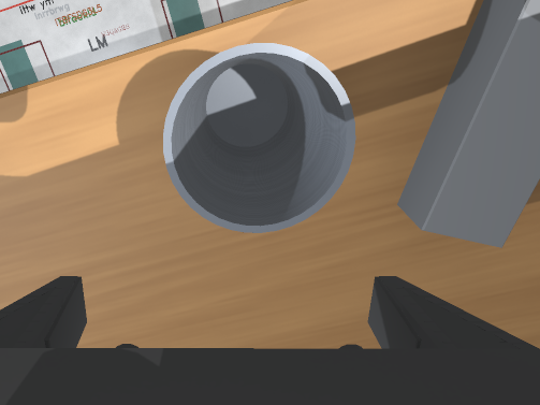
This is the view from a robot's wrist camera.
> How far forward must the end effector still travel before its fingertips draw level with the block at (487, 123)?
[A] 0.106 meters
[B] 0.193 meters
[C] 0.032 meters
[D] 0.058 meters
A
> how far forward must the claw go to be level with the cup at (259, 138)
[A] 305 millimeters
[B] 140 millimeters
B
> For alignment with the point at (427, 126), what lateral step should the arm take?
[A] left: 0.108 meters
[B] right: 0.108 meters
B
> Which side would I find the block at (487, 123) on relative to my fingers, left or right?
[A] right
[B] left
A
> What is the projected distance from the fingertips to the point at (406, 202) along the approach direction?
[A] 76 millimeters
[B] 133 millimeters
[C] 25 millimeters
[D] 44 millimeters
B
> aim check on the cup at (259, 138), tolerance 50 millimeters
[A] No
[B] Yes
B
